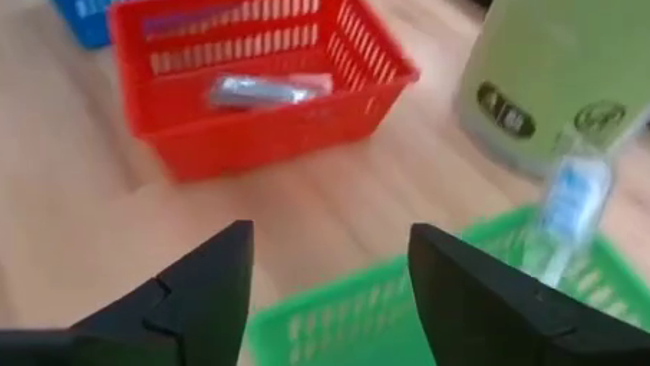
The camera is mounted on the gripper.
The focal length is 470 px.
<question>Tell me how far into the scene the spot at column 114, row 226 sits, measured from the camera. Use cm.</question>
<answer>24.5 cm</answer>
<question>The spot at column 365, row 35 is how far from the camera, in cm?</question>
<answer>29.0 cm</answer>
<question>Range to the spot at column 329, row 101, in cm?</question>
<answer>24.1 cm</answer>
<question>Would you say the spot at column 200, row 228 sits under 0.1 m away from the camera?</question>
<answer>nope</answer>
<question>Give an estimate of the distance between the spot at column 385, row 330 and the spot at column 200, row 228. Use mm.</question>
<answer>108 mm</answer>
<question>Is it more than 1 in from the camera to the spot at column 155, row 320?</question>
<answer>yep</answer>
